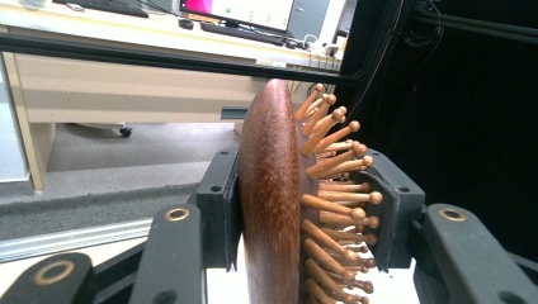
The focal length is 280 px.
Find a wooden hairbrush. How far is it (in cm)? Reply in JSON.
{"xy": [319, 269], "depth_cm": 8.4}
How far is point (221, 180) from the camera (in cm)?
8.6
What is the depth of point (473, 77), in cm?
106.5
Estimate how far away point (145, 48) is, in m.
1.05
